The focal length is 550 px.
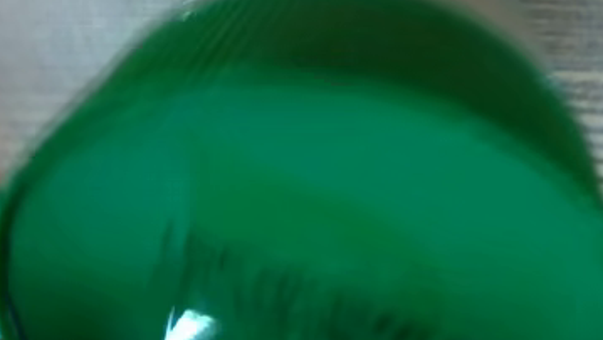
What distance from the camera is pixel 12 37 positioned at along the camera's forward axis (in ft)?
0.463

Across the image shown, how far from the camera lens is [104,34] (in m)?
0.135

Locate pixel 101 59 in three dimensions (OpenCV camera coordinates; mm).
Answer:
(-50, -28, 140)

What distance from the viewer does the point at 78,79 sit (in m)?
0.145

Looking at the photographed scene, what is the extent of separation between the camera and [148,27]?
13.2 centimetres

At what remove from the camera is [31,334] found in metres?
0.069

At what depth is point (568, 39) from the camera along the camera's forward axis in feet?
0.372

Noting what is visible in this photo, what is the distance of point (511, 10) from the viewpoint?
112mm

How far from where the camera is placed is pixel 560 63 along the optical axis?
0.383 feet

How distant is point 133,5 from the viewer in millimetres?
130
